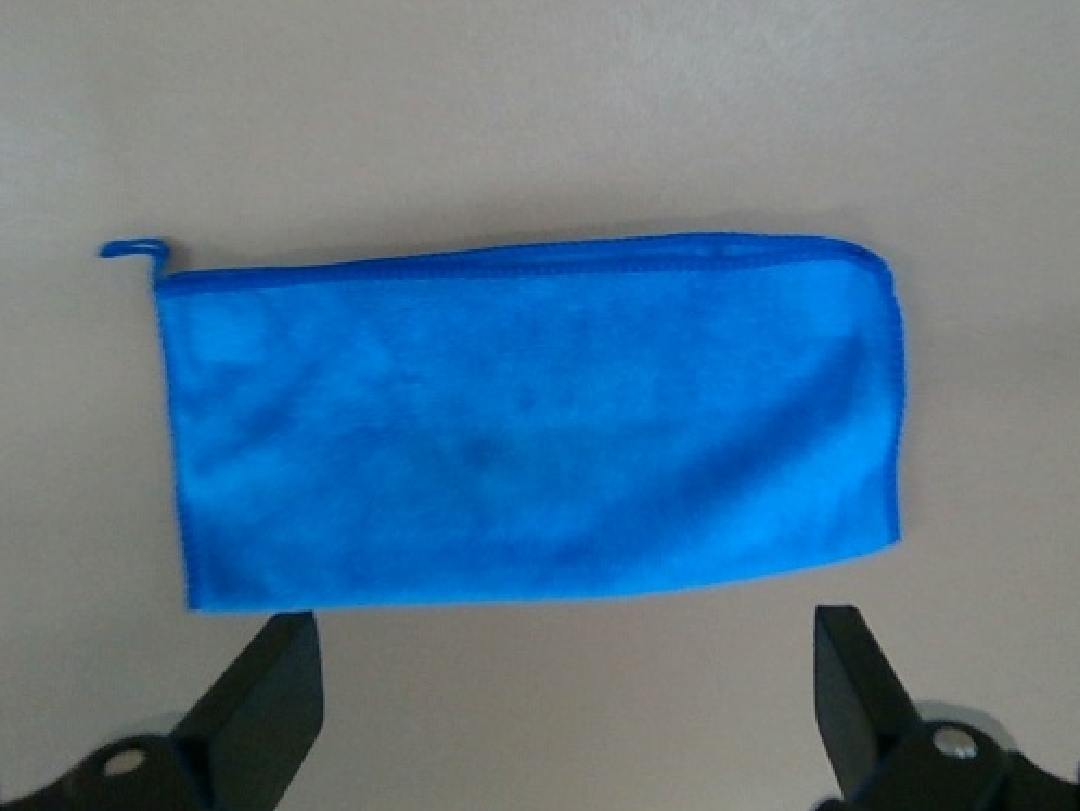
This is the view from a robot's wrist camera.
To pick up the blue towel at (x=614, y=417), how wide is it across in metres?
That'd be about 0.151 m.
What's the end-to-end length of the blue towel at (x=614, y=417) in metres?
Around 0.298 m long.
